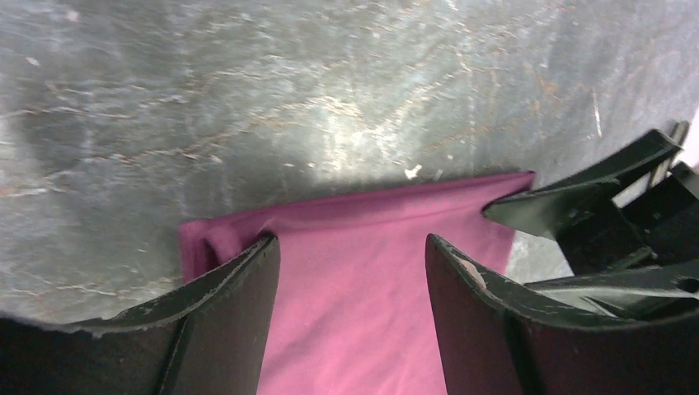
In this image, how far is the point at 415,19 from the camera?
16.1 cm

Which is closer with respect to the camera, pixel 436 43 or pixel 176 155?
pixel 176 155

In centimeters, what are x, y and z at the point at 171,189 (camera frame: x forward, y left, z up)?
(12.4, 6.4, 0.3)

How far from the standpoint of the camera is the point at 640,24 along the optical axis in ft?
1.007

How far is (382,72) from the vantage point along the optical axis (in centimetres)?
16.1

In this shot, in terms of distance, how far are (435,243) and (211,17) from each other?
0.107 meters

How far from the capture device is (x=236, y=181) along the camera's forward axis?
13.7 cm

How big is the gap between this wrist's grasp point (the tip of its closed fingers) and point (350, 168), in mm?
39

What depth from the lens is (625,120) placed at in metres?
0.367

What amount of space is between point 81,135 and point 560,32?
0.893 ft

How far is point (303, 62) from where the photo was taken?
0.137 metres

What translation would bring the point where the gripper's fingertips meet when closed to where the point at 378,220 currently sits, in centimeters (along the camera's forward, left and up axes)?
(4.0, -1.4, 0.7)

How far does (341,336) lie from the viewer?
0.679ft

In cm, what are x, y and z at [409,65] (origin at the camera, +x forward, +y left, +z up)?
(16.9, -2.6, 6.3)

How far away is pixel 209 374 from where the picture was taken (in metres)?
0.078

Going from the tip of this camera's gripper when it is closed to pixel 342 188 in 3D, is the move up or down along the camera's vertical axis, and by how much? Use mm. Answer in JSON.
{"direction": "up", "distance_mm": 23}

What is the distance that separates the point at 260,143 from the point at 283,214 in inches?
1.26

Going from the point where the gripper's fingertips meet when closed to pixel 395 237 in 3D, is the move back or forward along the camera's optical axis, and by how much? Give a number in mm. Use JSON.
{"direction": "forward", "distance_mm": 55}

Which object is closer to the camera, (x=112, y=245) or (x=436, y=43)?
(x=112, y=245)

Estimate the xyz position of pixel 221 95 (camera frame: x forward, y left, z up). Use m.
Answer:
(0.123, 0.046, 0.036)

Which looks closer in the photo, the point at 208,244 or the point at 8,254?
the point at 8,254

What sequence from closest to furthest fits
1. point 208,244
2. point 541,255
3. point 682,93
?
1. point 208,244
2. point 541,255
3. point 682,93

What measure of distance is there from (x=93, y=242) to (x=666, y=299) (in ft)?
0.879

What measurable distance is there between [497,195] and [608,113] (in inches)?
7.03

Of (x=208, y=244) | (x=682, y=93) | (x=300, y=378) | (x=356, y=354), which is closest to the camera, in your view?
(x=208, y=244)

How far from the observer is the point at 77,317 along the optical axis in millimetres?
120

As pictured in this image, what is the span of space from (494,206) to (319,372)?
15.5 cm
